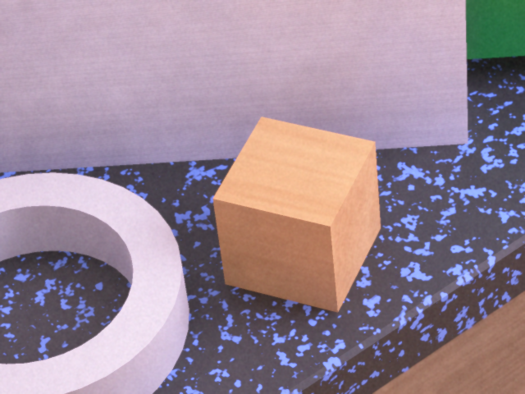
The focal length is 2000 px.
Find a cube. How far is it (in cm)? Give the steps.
Position in the image: (298, 213)
Edge pixels: (275, 296), (317, 129)
Size in the image = sqrt((317 - 275)^2 + (296 - 129)^2) = 172 px
Physical size: about 6.2 cm
Depth = focal length * physical size / size in the image = 2000 * 6.2 / 172 = 72.1 cm
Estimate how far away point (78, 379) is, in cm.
67.1
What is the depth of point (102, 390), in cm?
67.5
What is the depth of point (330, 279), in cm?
70.4
